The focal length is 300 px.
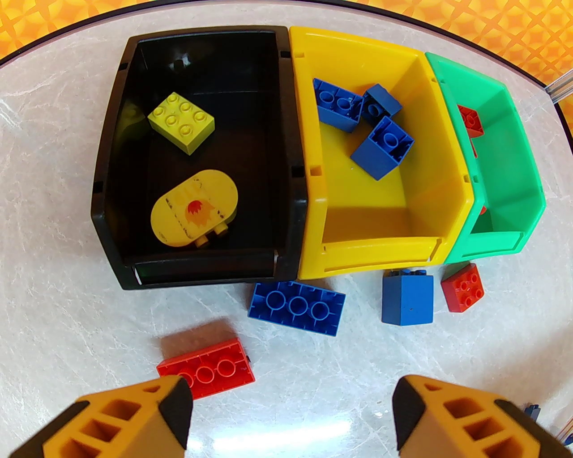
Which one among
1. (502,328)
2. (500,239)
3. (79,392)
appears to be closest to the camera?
(79,392)

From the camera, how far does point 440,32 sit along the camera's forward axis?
13.63 inches

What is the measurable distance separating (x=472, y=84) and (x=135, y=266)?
13.20 inches

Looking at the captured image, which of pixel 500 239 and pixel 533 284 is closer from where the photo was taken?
pixel 500 239

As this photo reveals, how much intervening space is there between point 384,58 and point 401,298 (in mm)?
194

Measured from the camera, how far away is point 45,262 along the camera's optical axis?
0.646 feet

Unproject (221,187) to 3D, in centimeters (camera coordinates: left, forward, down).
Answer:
(4.2, 19.7, -3.5)

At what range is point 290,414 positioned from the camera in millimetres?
211

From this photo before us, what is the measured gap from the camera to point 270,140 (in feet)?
0.69

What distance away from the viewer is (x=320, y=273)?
0.20 meters

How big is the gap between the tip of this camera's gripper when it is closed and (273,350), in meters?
0.13

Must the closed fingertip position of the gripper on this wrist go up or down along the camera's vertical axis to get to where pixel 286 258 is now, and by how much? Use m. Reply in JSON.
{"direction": "up", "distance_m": 0.034}

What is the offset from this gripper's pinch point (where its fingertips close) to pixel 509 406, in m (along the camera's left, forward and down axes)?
(-0.071, -0.036, 0.003)

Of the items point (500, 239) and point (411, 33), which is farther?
point (411, 33)

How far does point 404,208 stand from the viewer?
250 mm

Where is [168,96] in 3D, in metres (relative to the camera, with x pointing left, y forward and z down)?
(0.095, 0.211, -0.117)

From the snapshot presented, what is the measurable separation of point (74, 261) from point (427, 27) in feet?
1.83

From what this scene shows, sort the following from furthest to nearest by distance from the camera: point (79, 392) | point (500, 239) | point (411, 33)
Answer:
1. point (411, 33)
2. point (500, 239)
3. point (79, 392)

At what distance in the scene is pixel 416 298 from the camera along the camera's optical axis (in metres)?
0.21

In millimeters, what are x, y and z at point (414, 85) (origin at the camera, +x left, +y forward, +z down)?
(-110, 212, -131)

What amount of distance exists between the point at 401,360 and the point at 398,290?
71mm

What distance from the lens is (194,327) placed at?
0.21 m

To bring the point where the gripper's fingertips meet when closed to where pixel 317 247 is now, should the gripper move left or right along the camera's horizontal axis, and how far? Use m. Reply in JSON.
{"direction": "right", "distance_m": 0.025}

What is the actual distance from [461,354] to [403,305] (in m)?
0.12

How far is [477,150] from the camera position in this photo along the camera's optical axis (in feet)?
0.92

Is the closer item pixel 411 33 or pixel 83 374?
pixel 83 374

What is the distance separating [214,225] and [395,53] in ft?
0.65
